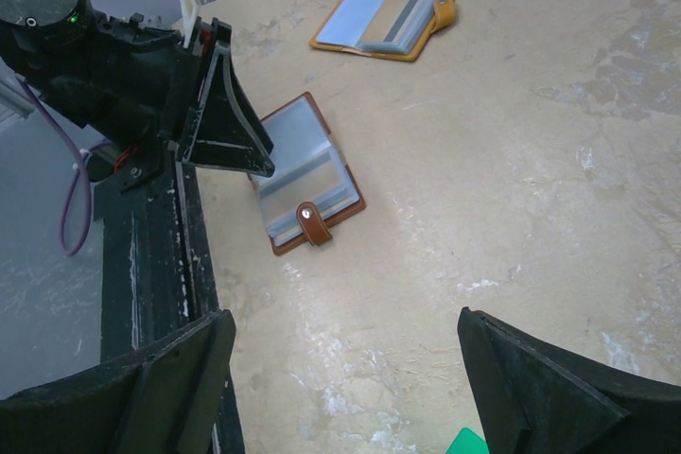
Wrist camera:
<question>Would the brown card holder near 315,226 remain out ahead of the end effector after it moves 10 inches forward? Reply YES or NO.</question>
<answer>NO</answer>
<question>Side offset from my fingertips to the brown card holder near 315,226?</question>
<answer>left: 1.1 inches</answer>
